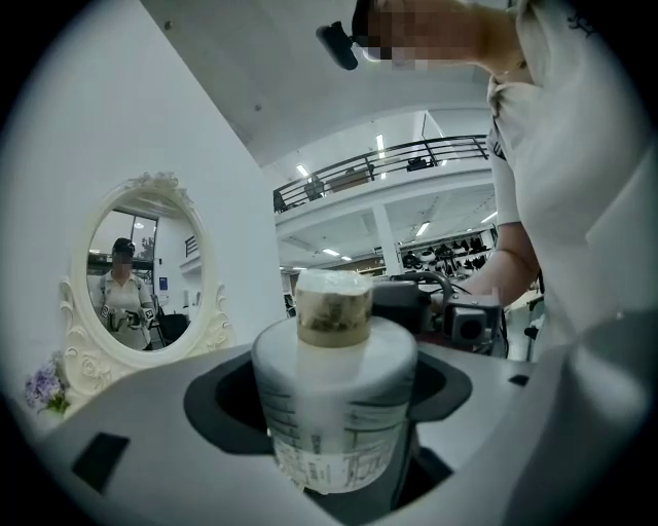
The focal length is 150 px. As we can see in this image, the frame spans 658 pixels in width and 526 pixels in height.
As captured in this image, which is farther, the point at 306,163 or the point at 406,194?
the point at 306,163

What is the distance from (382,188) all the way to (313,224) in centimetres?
161.2

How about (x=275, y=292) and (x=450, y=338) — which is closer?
(x=450, y=338)

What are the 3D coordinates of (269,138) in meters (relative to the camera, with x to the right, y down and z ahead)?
(-1.699, -3.602, 3.575)

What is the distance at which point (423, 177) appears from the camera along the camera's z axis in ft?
7.931

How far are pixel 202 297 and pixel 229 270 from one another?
18.4 centimetres

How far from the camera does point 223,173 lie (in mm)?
704

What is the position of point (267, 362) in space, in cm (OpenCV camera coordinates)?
(-3.2, 5.2, 7.0)

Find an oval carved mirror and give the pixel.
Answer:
(134, 268)

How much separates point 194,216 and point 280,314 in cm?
77.4

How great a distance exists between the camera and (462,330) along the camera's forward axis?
106 mm

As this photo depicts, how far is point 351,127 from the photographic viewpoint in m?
3.400

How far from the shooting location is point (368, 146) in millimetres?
4049

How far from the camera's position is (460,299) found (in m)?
0.123

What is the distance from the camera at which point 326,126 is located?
133.21 inches

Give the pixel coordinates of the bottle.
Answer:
(334, 402)

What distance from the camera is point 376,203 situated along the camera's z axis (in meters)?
2.706

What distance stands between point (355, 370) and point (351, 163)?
4.133 metres

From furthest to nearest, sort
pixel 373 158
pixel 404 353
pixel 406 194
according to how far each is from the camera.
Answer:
1. pixel 373 158
2. pixel 406 194
3. pixel 404 353
